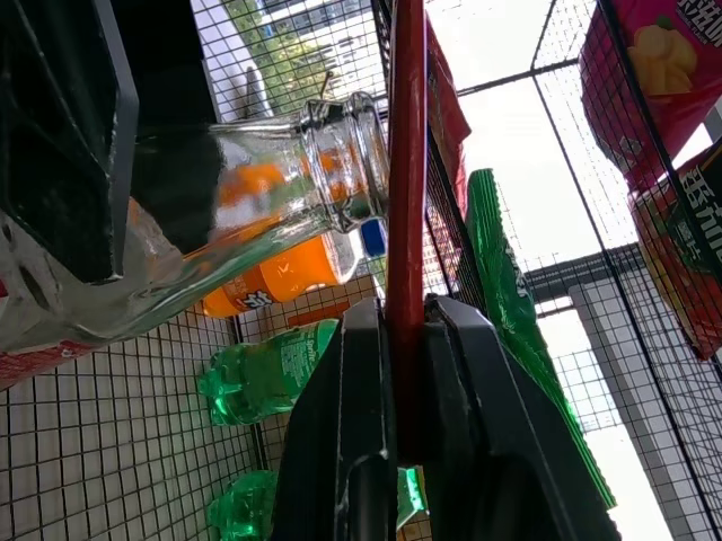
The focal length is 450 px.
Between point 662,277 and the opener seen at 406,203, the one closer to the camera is the opener seen at 406,203.
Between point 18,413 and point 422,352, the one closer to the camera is point 422,352.
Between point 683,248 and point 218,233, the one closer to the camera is point 218,233.
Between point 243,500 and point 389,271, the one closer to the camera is point 389,271.
